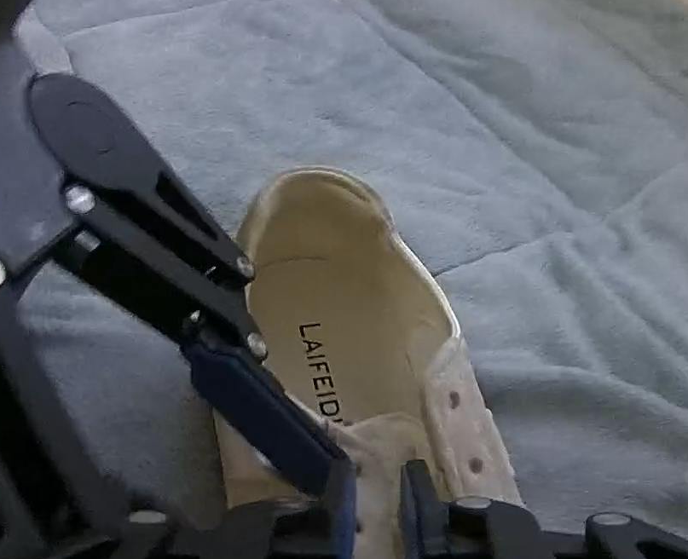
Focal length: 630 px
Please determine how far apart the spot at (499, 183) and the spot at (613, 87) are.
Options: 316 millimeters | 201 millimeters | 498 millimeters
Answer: 201 millimeters
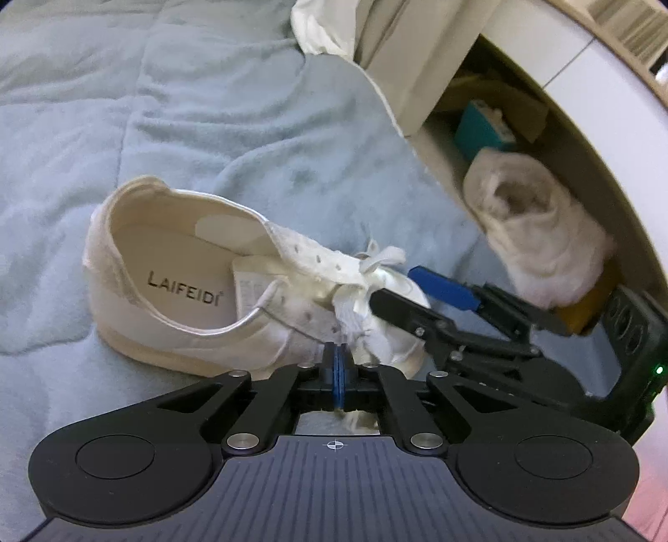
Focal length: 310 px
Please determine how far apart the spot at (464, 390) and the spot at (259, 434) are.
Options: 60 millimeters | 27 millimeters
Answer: 60 millimeters
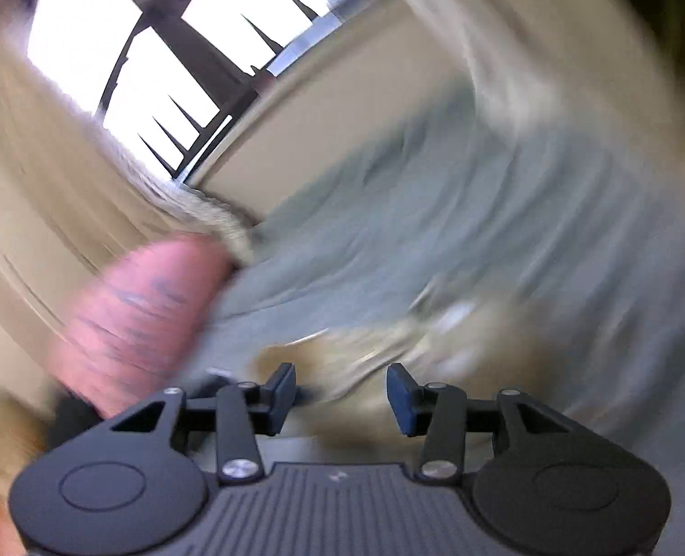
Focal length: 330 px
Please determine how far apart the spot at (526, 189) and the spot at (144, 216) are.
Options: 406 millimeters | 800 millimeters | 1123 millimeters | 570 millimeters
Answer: 1123 millimeters
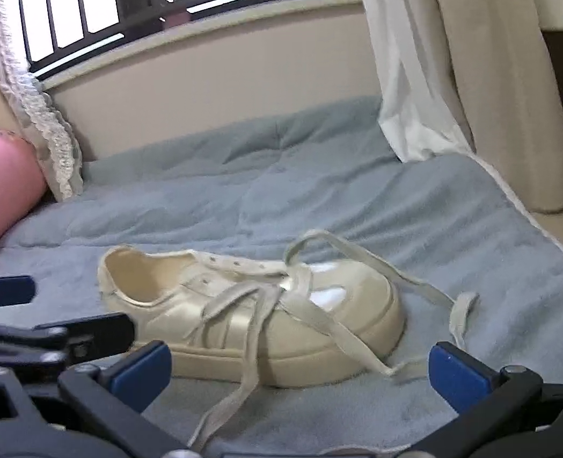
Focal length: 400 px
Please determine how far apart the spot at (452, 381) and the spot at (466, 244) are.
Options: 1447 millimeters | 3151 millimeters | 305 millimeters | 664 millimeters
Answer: 305 millimeters
